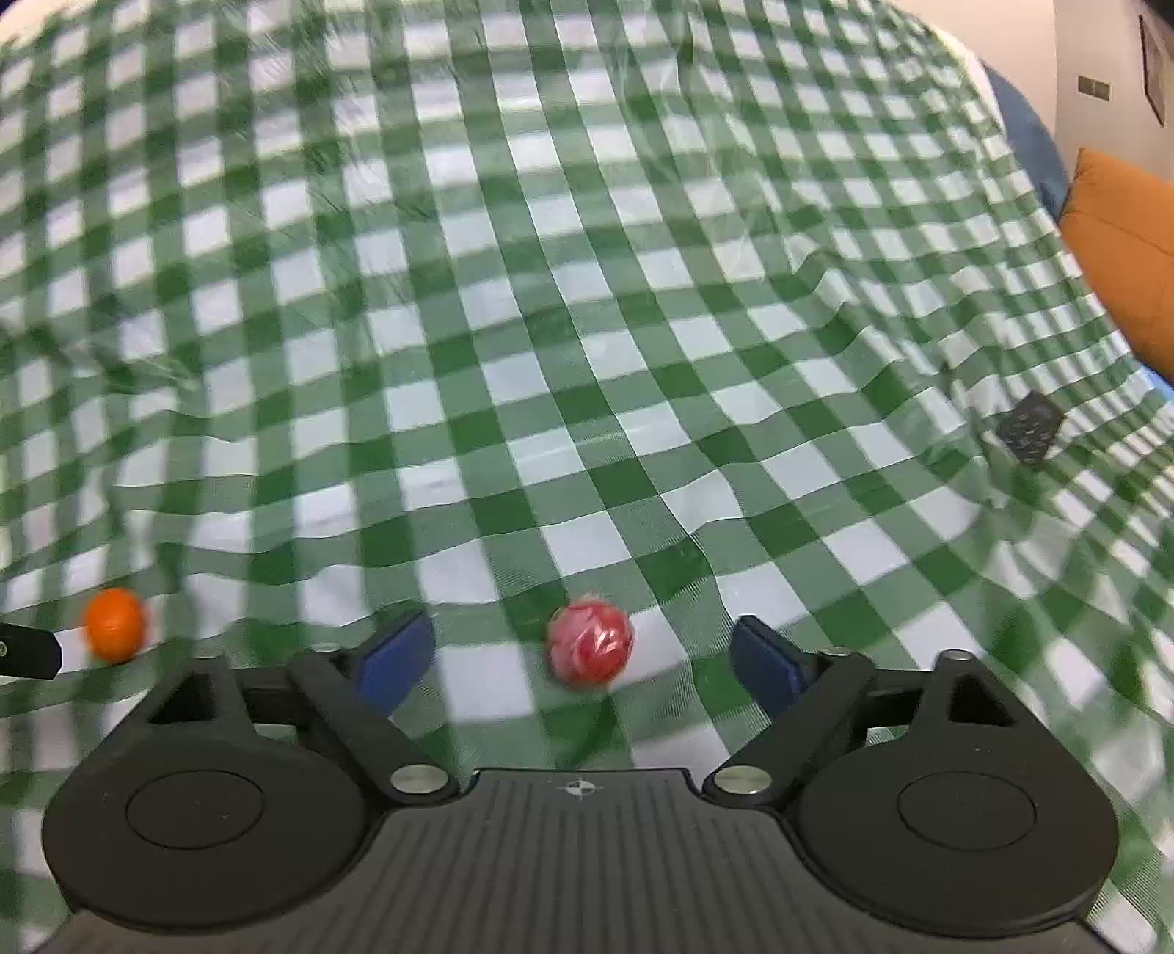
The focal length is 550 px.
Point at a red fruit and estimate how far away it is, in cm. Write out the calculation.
Position in the image: (588, 634)
Edges: (590, 596), (590, 685)
Span in the image = 685 - 596 = 89 px
Actual span ≈ 3.1 cm
Distance from the camera = focal length * actual span / span in the image = 550 * 3.1 / 89 = 19.2 cm
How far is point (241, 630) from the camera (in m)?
0.19
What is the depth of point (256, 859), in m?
0.04
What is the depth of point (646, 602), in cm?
21.1
